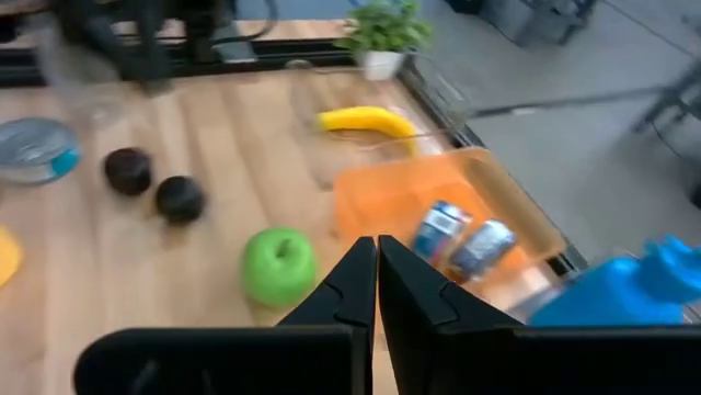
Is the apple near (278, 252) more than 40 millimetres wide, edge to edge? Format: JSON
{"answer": true}
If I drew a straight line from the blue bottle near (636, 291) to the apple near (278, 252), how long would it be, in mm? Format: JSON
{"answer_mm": 330}
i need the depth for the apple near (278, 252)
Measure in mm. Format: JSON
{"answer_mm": 357}
